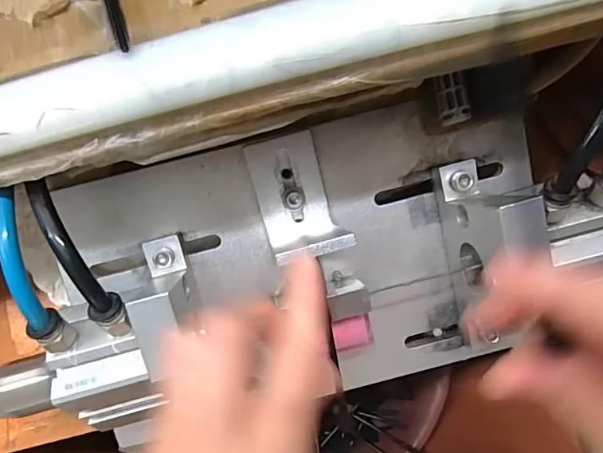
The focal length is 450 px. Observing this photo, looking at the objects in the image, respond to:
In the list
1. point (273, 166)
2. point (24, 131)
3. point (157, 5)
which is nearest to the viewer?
point (24, 131)

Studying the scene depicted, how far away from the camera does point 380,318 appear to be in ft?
0.887

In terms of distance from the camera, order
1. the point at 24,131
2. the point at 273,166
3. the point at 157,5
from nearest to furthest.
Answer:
the point at 24,131 < the point at 157,5 < the point at 273,166

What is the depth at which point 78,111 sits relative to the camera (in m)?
0.160

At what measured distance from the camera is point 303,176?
25.0 cm

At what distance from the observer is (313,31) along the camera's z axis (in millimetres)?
164

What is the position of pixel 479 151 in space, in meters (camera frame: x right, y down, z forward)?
(0.102, -0.042, 0.266)

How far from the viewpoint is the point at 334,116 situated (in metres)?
0.253

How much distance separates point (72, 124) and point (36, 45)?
4.7cm

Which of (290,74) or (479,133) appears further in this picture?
(479,133)

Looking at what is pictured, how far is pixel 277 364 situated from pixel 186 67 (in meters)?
0.110

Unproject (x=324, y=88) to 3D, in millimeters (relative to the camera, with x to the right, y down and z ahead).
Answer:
(8, -51, 174)

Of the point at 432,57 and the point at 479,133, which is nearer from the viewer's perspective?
the point at 432,57

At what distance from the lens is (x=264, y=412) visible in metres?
0.141

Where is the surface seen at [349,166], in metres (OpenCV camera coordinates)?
(0.026, -0.033, 0.259)

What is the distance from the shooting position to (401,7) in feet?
0.542

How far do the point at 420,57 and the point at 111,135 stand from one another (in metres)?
0.121

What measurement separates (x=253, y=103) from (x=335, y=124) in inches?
3.62

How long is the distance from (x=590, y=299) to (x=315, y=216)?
152 mm

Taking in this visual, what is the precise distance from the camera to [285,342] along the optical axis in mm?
154

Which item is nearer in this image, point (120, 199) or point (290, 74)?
point (290, 74)

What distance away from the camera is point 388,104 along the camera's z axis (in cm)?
25.5

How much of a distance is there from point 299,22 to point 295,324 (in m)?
0.107
